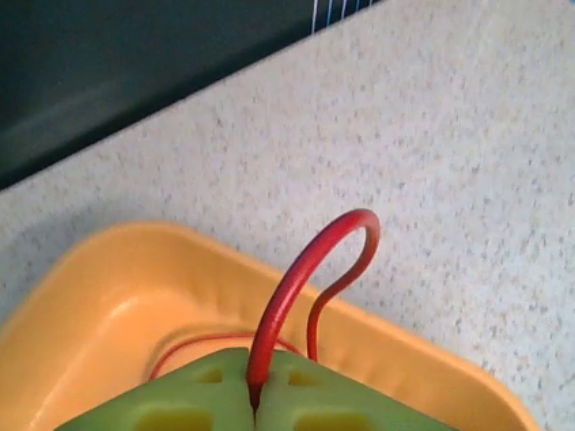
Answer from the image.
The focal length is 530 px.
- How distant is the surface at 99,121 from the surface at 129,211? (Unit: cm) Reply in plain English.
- In the real scene, the surface at 129,211 and the surface at 99,121 are separated by 7.9 centimetres, point to point.
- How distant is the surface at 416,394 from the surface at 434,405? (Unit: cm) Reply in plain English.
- In the real scene, the surface at 434,405 and the surface at 416,394 are separated by 0.9 centimetres, point to point.
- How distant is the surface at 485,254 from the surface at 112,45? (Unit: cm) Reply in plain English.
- In the real scene, the surface at 112,45 and the surface at 485,254 are separated by 28.2 centimetres, point to point.
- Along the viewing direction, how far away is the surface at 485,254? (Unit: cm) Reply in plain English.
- From the viewpoint of this photo, the surface at 485,254 is 35.4 centimetres away.
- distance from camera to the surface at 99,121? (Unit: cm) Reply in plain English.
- In camera coordinates, the surface at 99,121 has a depth of 38.0 centimetres.
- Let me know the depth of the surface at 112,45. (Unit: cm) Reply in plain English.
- The z-distance from the camera to the surface at 112,45 is 34.0 centimetres.
